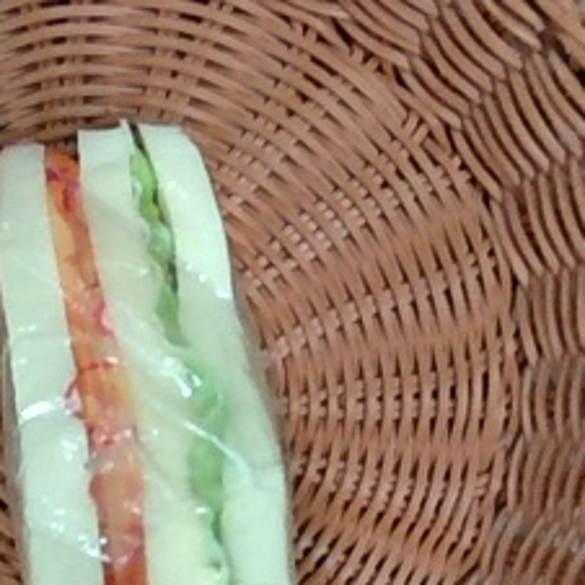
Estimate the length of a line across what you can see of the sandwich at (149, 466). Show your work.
Physical size ≈ 4.8 cm
Opposite edges: (17, 482), (280, 452)
Apparent size = √((280 − 17)² + (482 − 452)²) = 265 px
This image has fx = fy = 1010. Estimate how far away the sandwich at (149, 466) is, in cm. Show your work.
Depth = focal length × physical size / apparent size = 1010 × 4.8 / 265 = 18.3 cm
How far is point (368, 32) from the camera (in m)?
0.246
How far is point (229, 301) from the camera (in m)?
0.207
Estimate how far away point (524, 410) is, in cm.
26.5
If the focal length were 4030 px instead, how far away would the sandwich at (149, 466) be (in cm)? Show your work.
Depth = focal length × physical size / apparent size = 4030 × 4.8 / 265 = 73.0 cm
